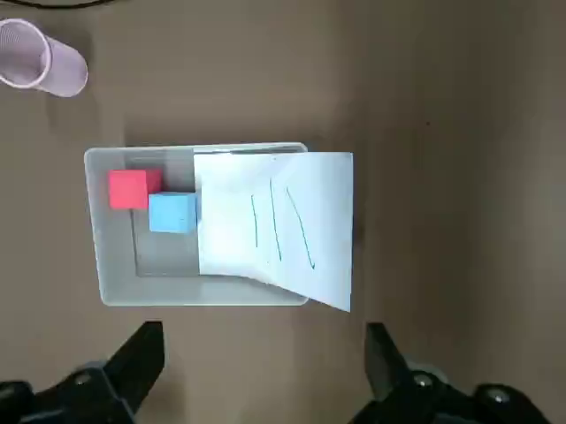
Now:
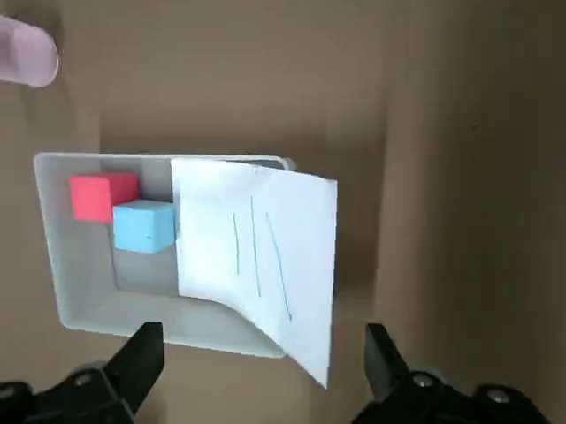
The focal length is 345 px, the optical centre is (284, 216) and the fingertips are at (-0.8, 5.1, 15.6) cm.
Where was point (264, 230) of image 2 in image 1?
[286, 205]
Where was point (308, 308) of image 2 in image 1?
[330, 257]
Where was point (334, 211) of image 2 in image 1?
[351, 180]
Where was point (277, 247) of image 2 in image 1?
[299, 216]
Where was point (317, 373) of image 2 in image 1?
[340, 305]
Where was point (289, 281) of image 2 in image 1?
[312, 237]
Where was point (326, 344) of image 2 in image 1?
[348, 283]
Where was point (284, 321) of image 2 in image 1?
[306, 271]
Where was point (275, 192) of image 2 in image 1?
[295, 172]
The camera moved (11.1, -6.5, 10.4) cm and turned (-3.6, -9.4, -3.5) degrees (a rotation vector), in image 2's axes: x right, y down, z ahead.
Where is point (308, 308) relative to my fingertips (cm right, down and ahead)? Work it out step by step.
In image 1: (330, 257)
Lens distortion: small
Corrected for the turn = (330, 257) rotated by (3.6, 9.4, 3.5) degrees = (387, 241)
Disparity in x = 387 - 308 = 79 px
Pixels from centre = 387 - 284 = 103 px
Depth = (focal length * move right - pixels from centre * move ahead) / disparity = (345 * 11.1 - 103 * 10.4) / 79 = (3829.5 - 1071.2) / 79 = 2758.3 / 79 = 34.9 cm
Right of the camera = (x - centre x) * depth / focal length = (308 - 284) * 34.9 / 345 = 2.4 cm
Down from the camera = (y - centre y) * depth / focal length = (308 - 216) * 34.9 / 345 = 9.3 cm
Offset = (right, down, depth) - fingertips = (2.4, 9.3, 34.9) - (-0.8, 5.1, 15.6) = (3.2, 4.2, 19.3) cm
Between the fingers? no
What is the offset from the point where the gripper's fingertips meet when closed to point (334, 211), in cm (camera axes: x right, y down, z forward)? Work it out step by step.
In image 1: (351, 180)
Lens distortion: small
Corrected for the turn = (351, 180) rotated by (3.6, 9.4, 3.5) degrees = (416, 162)
Disparity in x = 416 - 334 = 82 px
Pixels from centre = 416 - 284 = 132 px
Depth = (focal length * move right - pixels from centre * move ahead) / disparity = (345 * 11.1 - 132 * 10.4) / 82 = (3829.5 - 1372.8) / 82 = 2456.7 / 82 = 30.0 cm
Right of the camera = (x - centre x) * depth / focal length = (334 - 284) * 30.0 / 345 = 4.3 cm
Down from the camera = (y - centre y) * depth / focal length = (211 - 216) * 30.0 / 345 = -0.4 cm
Offset = (right, down, depth) - fingertips = (4.3, -0.4, 30.0) - (-0.8, 5.1, 15.6) = (5.1, -5.5, 14.4) cm
Between the fingers? no
